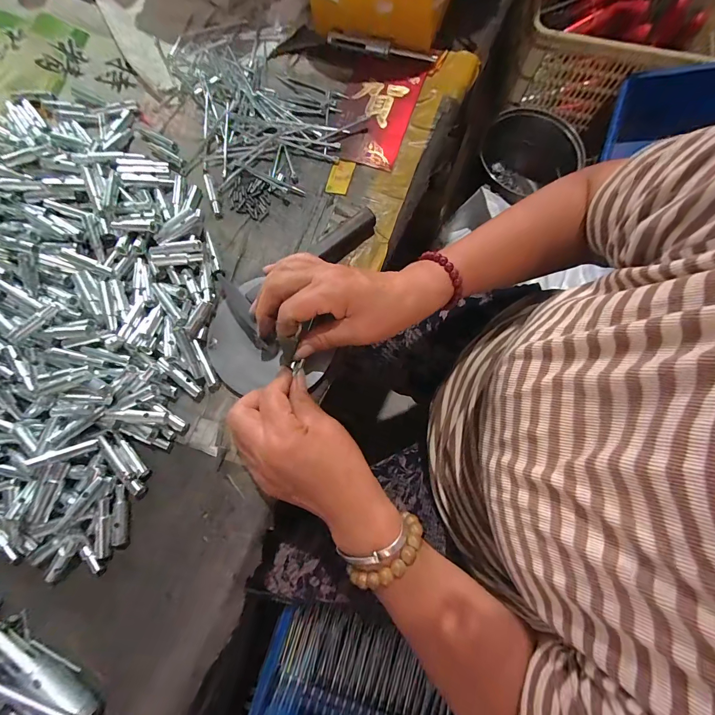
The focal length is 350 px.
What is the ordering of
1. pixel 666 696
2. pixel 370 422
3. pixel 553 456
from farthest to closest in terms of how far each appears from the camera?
pixel 370 422 > pixel 553 456 > pixel 666 696

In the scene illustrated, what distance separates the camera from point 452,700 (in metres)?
0.270

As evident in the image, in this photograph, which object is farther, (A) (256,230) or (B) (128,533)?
(A) (256,230)

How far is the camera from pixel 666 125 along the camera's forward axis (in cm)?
109.4

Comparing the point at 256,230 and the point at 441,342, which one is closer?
the point at 256,230

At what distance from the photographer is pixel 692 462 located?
0.555 feet

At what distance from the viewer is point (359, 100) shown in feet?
1.381

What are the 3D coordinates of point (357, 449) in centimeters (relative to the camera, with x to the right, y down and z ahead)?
(0.0, 7.8, 29.2)

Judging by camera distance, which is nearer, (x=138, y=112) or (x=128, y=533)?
(x=128, y=533)

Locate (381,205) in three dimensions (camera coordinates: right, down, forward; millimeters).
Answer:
(27, -168, 383)

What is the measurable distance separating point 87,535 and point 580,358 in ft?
1.431

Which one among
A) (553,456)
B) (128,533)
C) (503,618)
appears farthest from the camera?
(128,533)

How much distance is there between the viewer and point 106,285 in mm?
342

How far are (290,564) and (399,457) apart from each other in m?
0.204

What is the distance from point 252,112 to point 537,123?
0.971 metres

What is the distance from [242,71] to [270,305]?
336mm

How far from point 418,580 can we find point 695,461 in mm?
198

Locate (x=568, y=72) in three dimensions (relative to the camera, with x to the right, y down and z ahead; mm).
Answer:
(613, -827, 1003)

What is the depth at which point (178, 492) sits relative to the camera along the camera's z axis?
326 mm

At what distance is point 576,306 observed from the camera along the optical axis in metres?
0.275

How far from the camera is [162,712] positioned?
11.18 inches

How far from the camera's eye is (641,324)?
209 millimetres

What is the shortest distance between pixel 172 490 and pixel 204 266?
0.225 m
